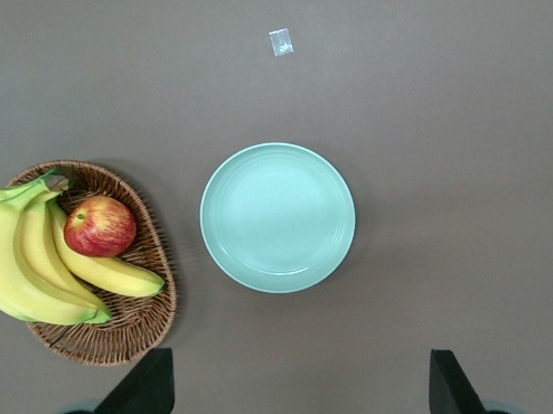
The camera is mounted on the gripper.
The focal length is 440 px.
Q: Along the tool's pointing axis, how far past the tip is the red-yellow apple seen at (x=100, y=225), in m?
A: 0.340 metres.
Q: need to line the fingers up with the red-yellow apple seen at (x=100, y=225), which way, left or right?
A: Left.
